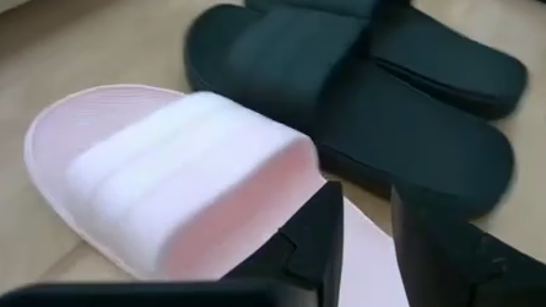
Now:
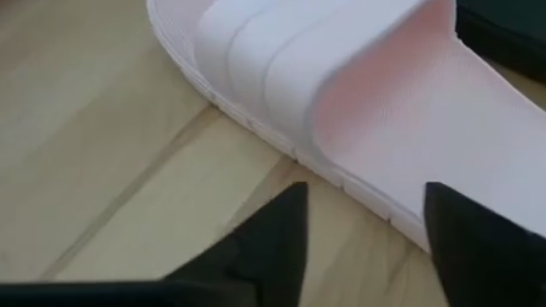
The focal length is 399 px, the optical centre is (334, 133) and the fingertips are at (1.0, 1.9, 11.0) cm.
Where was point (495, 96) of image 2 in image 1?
[348, 227]
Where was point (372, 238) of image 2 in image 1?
out of view
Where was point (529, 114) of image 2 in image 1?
[382, 244]
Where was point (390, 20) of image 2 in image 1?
[246, 169]
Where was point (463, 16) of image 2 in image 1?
[326, 153]
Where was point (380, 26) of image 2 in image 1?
[236, 175]
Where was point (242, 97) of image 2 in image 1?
[106, 240]
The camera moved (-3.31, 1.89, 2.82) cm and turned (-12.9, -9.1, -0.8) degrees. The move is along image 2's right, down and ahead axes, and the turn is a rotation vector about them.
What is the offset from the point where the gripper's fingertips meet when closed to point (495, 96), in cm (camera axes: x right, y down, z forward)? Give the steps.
In image 1: (348, 227)
Lens distortion: small
Corrected for the turn = (348, 227) rotated by (12.9, 9.1, 0.8) degrees = (411, 137)
Shift in x = 411 − 495 = -84 px
Pixels from centre = 411 − 334 = 77 px
Depth = (focal length × move right − pixels from centre × move ahead) ÷ shift = (399 × (-3.31) − 77 × 2.82) ÷ (-84) = (-1320.69 − 217.14) ÷ (-84) = -1537.83 ÷ (-84) = 18.3 cm
Right of the camera = (x − centre x) × depth ÷ focal length = (495 − 334) × 18.3 ÷ 399 = 7.4 cm
Down from the camera = (y − centre y) × depth ÷ focal length = (96 − 133) × 18.3 ÷ 399 = -1.7 cm
From the fingertips = (right, down, depth) − fingertips = (7.4, -1.7, 18.3) − (1.0, 1.9, 11.0) = (6.4, -3.6, 7.3) cm
Between the fingers? no
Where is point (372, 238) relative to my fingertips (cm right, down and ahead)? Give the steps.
In image 1: out of view, so can't triangulate
Estimated depth ≈ 17.2 cm
Right of the camera = (x − centre x) × depth ÷ focal length = (372 − 334) × 17.2 ÷ 399 = 1.6 cm
Down from the camera = (y − centre y) × depth ÷ focal length = (238 − 133) × 17.2 ÷ 399 = 4.5 cm
From the fingertips = (right, down, depth) − fingertips = (1.6, 4.5, 17.2) − (1.0, 1.9, 11.0) = (0.6, 2.6, 6.2) cm
Between the fingers? no
